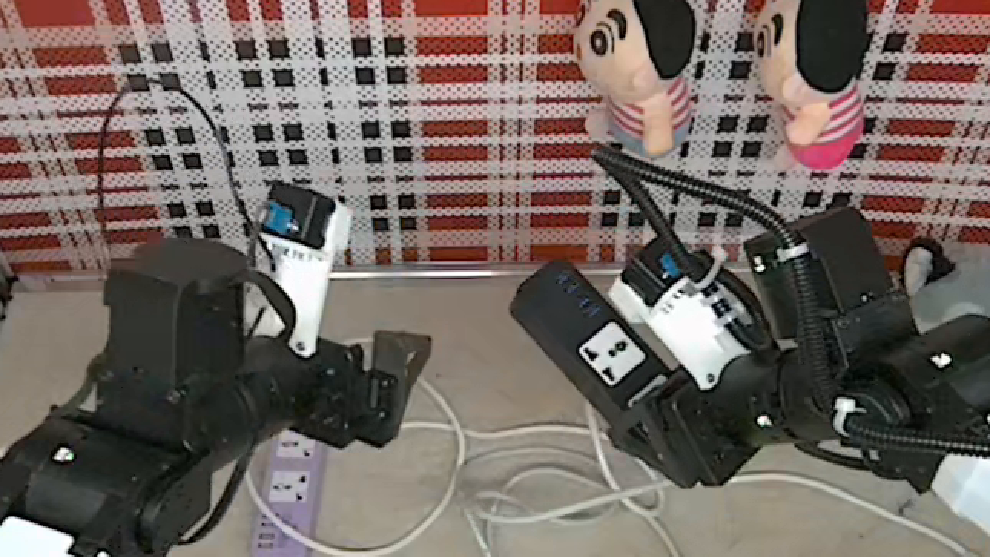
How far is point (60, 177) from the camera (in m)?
1.180
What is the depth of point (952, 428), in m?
0.520
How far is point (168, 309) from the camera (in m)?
0.521
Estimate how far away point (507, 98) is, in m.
1.123
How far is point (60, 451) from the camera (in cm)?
51.9
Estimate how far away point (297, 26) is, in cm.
104.9
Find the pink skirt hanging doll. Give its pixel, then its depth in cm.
(812, 43), 94.2 cm
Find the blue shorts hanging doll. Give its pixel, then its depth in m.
(634, 32), 0.926 m
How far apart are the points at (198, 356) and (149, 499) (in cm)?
7.8
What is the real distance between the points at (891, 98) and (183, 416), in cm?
85.4
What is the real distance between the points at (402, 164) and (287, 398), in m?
0.611
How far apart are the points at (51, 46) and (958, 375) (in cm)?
87.5
